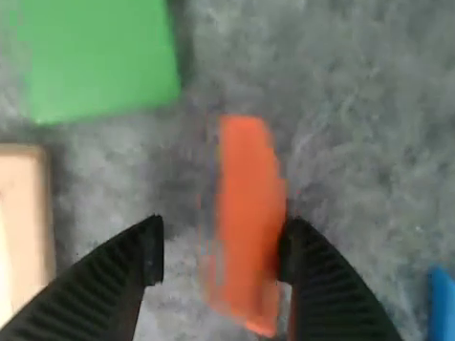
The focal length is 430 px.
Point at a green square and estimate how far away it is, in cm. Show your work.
Location: (84, 22)
Edge pixels: (10, 51), (169, 21)
Apparent size = √((169 - 10)² + (51 - 21)²) = 162 px
Physical size ≈ 4.0 cm
Distance = focal length × physical size / apparent size = 430 × 4.0 / 162 = 10.6 cm
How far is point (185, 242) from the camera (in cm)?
12.5
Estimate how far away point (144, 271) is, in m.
0.11
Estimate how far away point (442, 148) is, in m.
0.11
